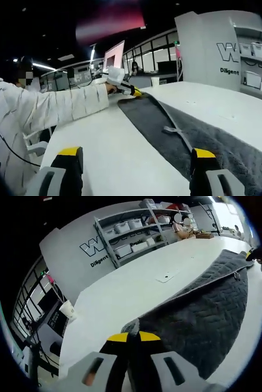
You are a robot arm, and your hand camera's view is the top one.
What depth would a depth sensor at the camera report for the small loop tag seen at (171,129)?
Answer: 210 millimetres.
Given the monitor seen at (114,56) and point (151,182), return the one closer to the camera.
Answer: Point (151,182).
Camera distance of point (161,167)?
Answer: 136 millimetres.
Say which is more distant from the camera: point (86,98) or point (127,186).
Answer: Point (86,98).
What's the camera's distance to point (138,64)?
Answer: 5519 millimetres.
